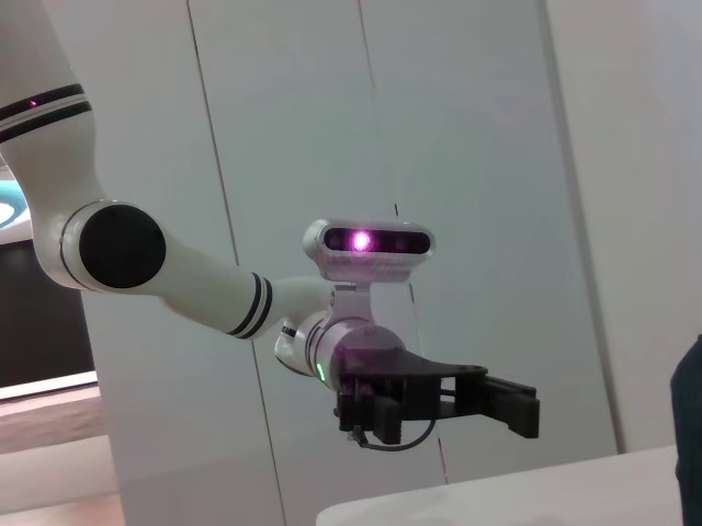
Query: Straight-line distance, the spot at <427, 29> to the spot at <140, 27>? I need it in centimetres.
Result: 63 cm
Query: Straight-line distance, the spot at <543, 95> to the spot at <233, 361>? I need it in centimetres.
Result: 88 cm
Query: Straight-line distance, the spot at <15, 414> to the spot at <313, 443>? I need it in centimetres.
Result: 216 cm
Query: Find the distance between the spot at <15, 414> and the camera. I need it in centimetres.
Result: 306 cm
